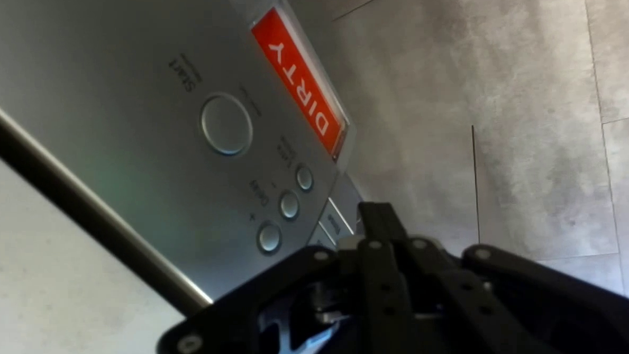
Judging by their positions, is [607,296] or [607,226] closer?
[607,296]

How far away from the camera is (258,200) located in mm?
142

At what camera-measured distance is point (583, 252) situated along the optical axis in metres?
1.048

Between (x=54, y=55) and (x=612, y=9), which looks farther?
(x=612, y=9)

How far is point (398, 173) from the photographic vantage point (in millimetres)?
1001

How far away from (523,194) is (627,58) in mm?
366

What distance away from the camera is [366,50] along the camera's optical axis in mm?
789

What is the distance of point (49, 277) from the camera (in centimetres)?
8.9

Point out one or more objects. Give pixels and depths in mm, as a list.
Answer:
- red rectangular DIRTY sign (299,82): 192 mm
- large round silver Start button (226,125): 135 mm

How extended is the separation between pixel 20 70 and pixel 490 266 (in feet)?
0.437

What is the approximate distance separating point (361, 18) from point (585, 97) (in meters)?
0.477

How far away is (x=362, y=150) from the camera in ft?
3.188

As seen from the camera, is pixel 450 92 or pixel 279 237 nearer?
pixel 279 237

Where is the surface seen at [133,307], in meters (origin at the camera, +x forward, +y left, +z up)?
(0.103, 0.048, -0.035)

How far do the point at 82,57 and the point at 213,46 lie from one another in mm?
47

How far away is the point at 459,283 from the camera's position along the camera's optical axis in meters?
0.100

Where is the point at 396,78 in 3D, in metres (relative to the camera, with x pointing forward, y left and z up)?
(0.822, -0.172, 0.208)

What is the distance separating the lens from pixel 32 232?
3.46 inches
